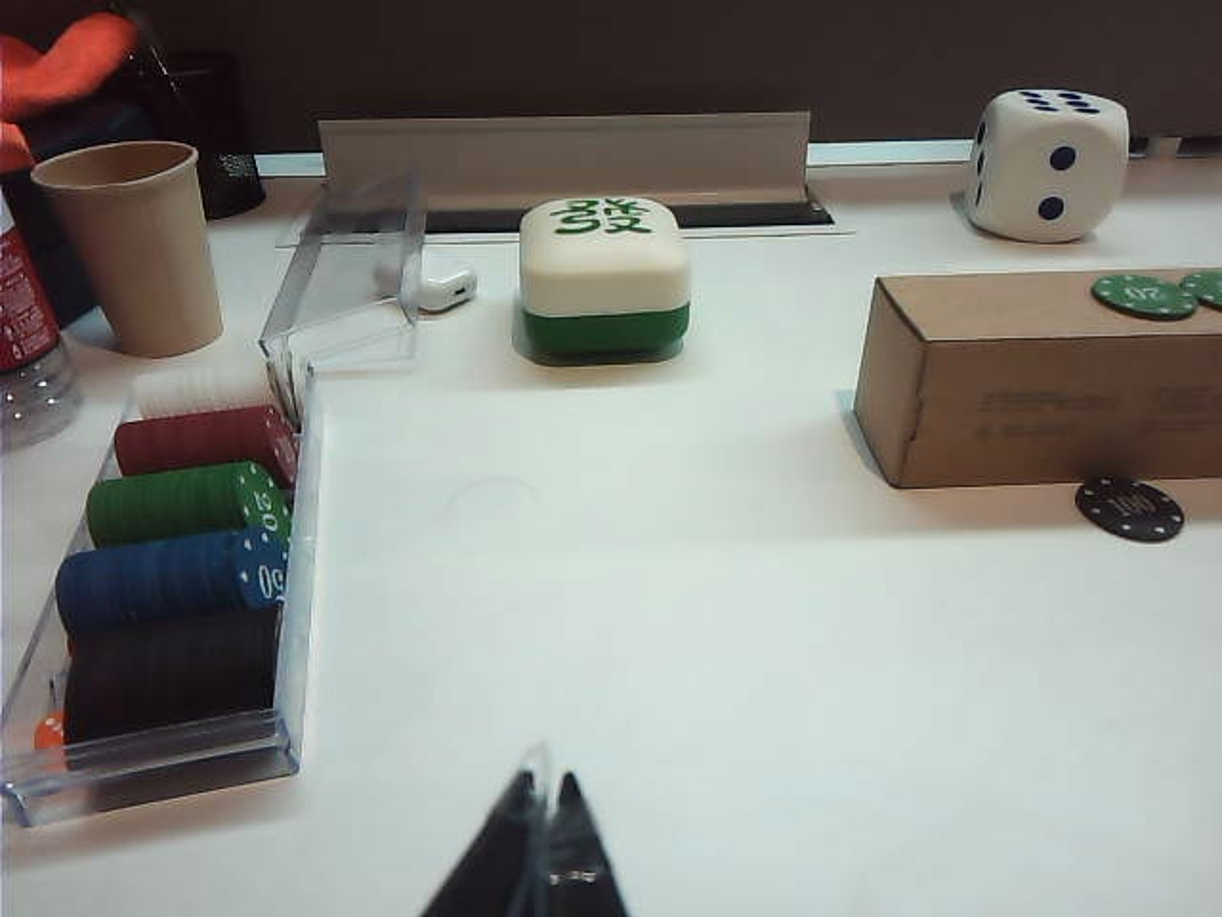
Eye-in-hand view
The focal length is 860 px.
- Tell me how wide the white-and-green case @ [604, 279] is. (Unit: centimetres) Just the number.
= 8.3
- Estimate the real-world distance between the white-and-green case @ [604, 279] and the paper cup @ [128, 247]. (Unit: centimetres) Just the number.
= 22.8
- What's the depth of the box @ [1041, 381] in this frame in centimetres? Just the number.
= 33.2
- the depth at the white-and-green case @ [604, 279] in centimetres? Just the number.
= 41.6
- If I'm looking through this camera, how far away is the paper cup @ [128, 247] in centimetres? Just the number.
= 41.7
